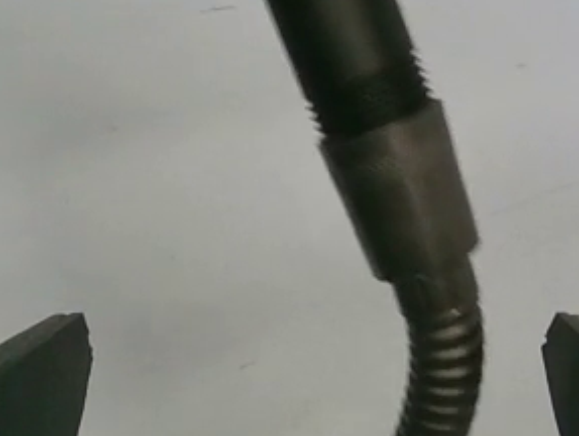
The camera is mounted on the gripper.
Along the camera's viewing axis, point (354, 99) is 12.1 cm out.
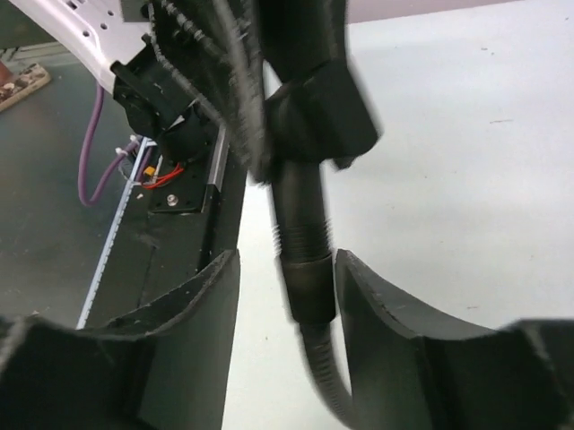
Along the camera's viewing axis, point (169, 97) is 38.7 cm out.
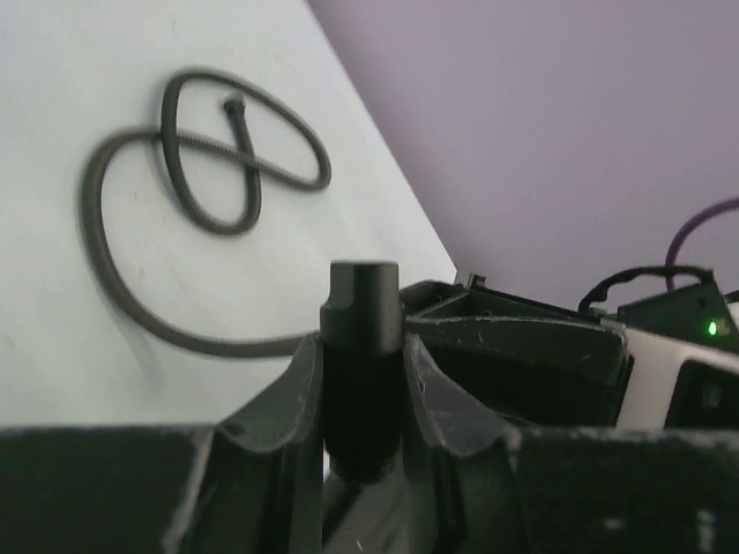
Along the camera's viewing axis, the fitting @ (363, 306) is 12.4 cm out.
